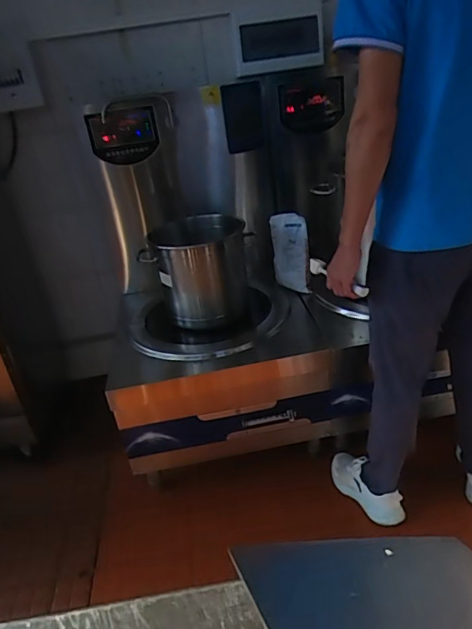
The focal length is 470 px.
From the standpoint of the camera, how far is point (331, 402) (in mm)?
1423

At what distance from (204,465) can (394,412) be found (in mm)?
600

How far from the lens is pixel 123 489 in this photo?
1440 mm

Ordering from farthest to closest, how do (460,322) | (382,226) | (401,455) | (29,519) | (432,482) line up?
1. (29,519)
2. (432,482)
3. (401,455)
4. (460,322)
5. (382,226)

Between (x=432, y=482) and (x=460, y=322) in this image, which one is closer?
(x=460, y=322)

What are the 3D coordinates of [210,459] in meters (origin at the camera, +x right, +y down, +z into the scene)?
(-0.080, 0.453, 1.471)

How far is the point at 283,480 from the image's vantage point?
4.918 ft

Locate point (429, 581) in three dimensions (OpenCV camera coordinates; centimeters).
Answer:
(12.8, 17.7, 31.3)

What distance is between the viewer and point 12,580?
55.08 inches

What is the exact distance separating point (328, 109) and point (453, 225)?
0.88 meters

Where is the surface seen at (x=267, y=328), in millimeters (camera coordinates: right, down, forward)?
(96, 43, 1444)

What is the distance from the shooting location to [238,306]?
1.47m

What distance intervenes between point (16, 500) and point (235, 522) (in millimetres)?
770

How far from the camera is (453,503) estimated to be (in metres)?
1.38

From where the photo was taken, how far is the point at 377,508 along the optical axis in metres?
1.36

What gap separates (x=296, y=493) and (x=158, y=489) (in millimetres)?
430

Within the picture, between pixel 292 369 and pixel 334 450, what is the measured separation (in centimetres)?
36.9

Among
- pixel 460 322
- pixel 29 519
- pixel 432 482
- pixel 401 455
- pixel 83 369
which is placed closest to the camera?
pixel 460 322

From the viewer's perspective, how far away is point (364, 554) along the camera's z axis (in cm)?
32.2

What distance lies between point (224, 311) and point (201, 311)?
0.237ft

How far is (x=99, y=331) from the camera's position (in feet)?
7.45

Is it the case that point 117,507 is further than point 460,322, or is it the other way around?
point 117,507

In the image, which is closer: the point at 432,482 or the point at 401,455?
the point at 401,455
